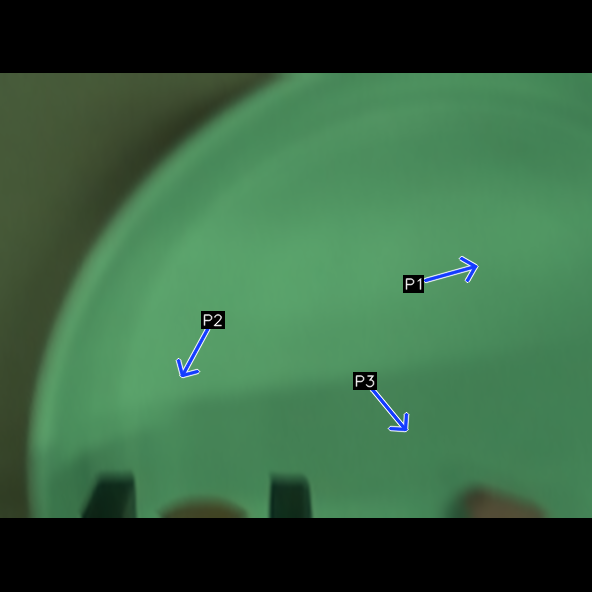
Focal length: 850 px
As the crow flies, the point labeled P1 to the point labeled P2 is 7.6 centimeters.
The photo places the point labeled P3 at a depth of 22.0 centimeters.
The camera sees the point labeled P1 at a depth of 21.1 centimeters.
